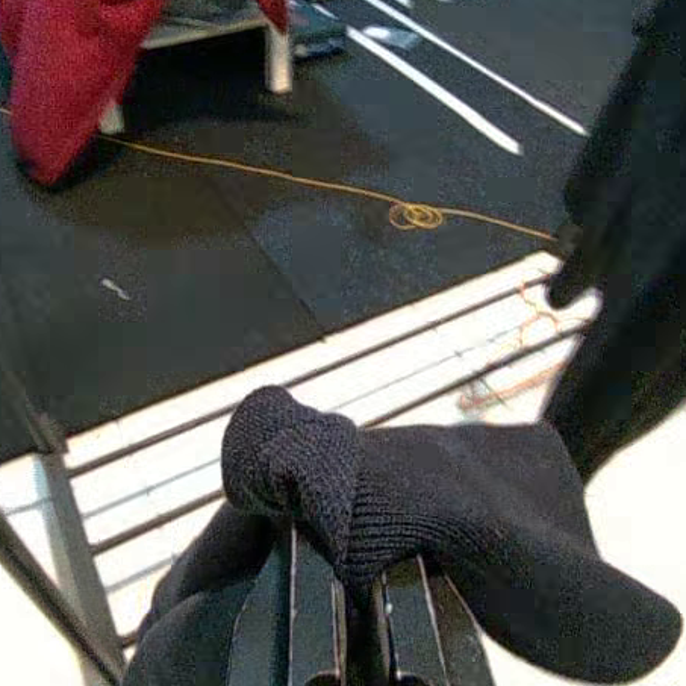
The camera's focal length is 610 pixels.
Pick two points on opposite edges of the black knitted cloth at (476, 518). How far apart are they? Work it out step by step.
True span ≈ 7.7 cm
Edge pixels: (232, 421), (644, 586)
Span in the image = √((644 − 232)² + (586 − 421)²) = 444 px
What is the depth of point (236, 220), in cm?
123.8
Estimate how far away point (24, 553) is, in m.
0.396
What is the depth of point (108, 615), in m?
0.650
